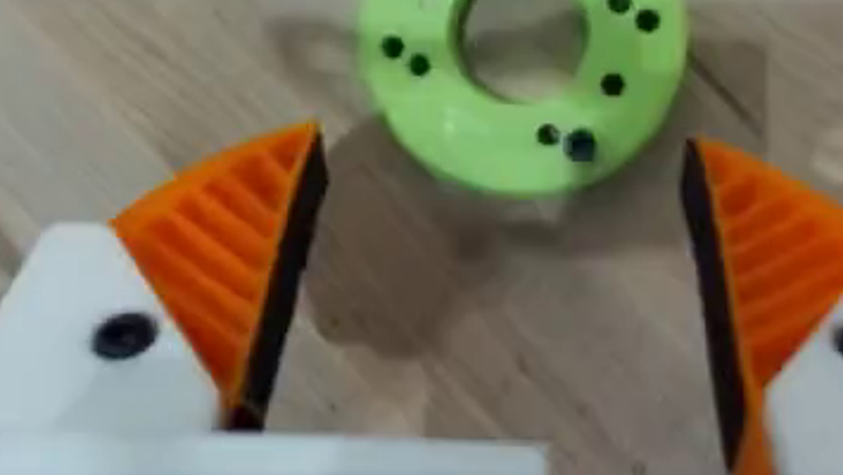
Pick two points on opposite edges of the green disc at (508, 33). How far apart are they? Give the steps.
True size ≈ 8.8 cm
Edge pixels: (359, 33), (687, 33)
Size in pixels = 687 − 359 = 328 px
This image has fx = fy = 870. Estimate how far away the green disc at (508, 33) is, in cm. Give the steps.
Depth = focal length × true size / size in pixels = 870 × 8.8 / 328 = 23.3 cm
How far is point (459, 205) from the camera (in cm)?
25.7
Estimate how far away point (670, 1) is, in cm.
22.9
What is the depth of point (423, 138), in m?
0.237
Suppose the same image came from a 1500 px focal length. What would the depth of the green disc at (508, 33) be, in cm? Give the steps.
Depth = focal length × true size / size in pixels = 1500 × 8.8 / 328 = 40.2 cm
